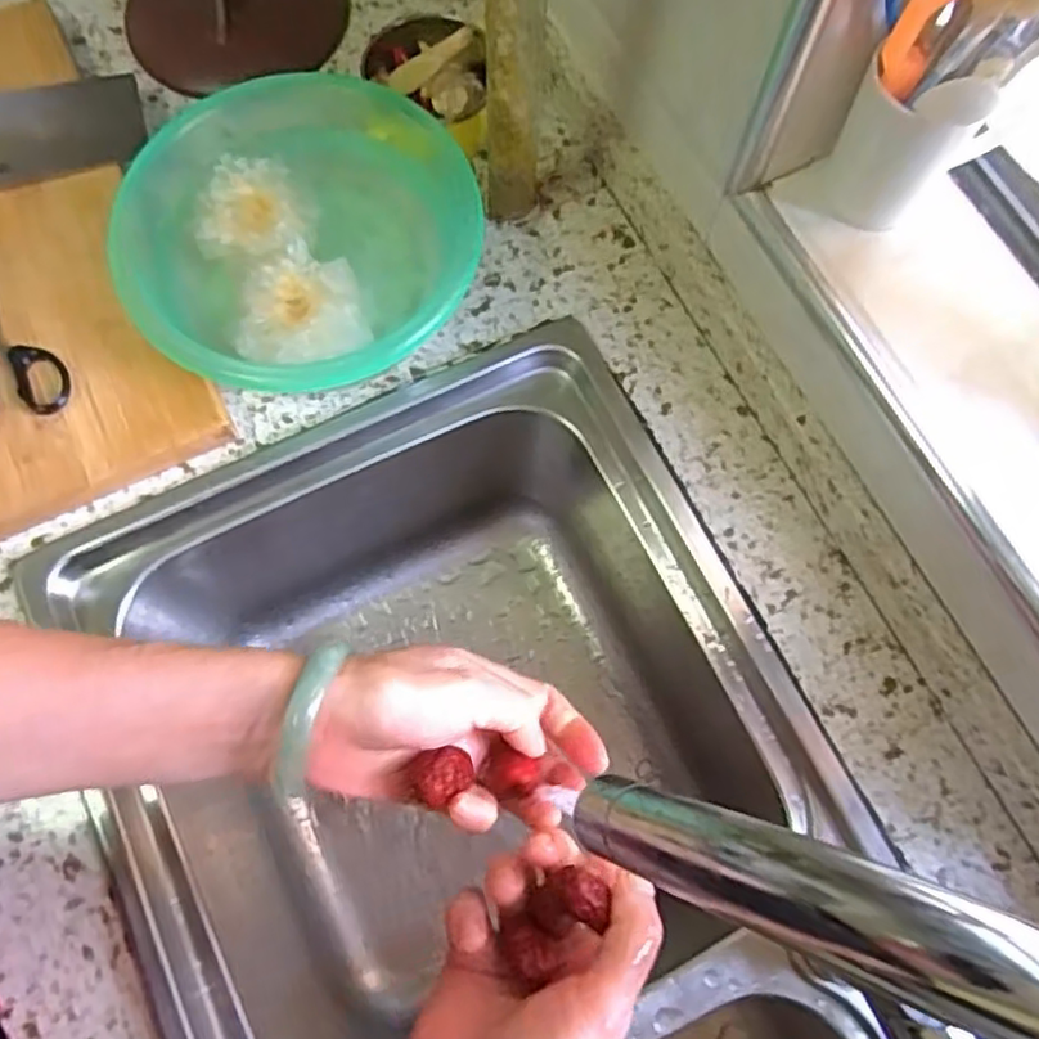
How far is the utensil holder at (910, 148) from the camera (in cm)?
44.3
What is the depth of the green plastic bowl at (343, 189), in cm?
55.0
